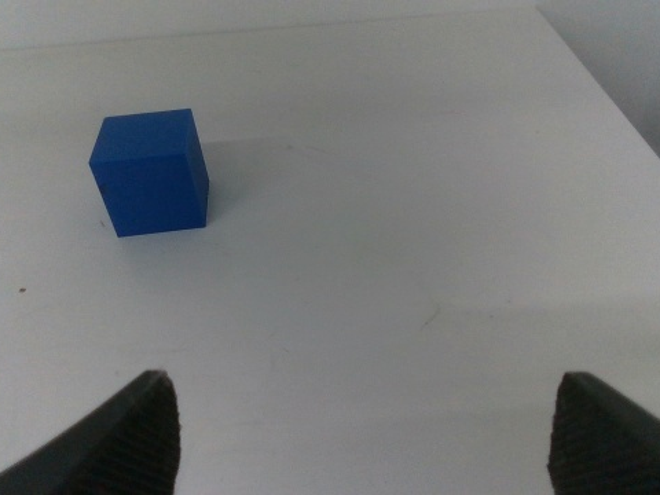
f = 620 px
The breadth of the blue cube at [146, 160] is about 6.3cm.
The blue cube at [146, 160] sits 33.6cm from the camera.
